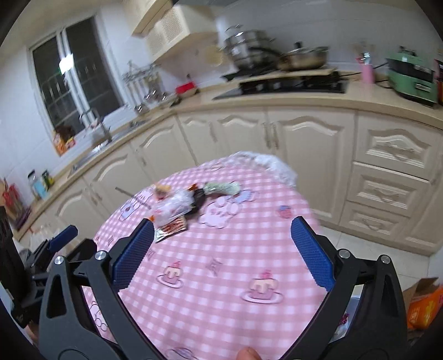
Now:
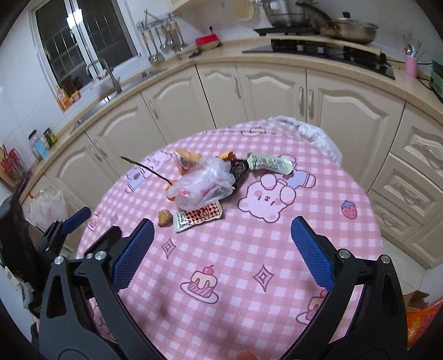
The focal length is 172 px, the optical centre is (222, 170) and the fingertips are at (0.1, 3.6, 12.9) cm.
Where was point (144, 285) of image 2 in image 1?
[131, 282]
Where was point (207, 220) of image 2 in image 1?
[176, 232]
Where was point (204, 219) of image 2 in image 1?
[173, 231]
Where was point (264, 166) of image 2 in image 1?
[215, 191]
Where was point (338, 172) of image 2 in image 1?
[277, 186]
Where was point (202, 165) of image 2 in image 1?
[172, 193]
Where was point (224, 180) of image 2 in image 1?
[186, 201]
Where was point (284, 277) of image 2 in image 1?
[230, 265]
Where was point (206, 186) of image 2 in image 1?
[174, 206]
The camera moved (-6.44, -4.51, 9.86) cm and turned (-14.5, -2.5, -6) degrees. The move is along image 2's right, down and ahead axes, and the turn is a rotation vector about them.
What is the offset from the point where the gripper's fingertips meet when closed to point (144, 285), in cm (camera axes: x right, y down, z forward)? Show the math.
Same point in image 1: (131, 282)
Lens distortion: noticeable, but triangulation still works here
With the camera's turn undone = (131, 282) rotated by (14.5, 2.5, 6) degrees = (142, 218)
Parallax in y = 218 - 285 = -67 px
Pixels from centre = 218 - 170 = 48 px
Depth = (focal length * move down - pixels from centre * move ahead) / parallax = (172 * (-4.51) - 48 * 9.86) / (-67) = (-775.72 - 473.28) / (-67) = -1249 / (-67) = 18.6 cm
Right of the camera: about -11.3 cm
Down from the camera: about 16.6 cm
Offset = (right, down, depth) - fingertips = (-11.3, 16.6, 18.6) - (0.1, 3.6, 12.9) = (-11.4, 13.0, 5.7) cm
Would closing now pinch that exact spot? no
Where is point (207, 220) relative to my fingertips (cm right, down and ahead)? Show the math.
Same point in image 1: (176, 232)
Lens distortion: too large to triangulate
Estimated depth: about 24.8 cm
Right of the camera: about -2.3 cm
Down from the camera: about 7.5 cm
Offset = (right, down, depth) - fingertips = (-2.3, 7.5, 24.8) - (0.1, 3.6, 12.9) = (-2.4, 3.9, 11.9) cm
Would closing now pinch that exact spot? no
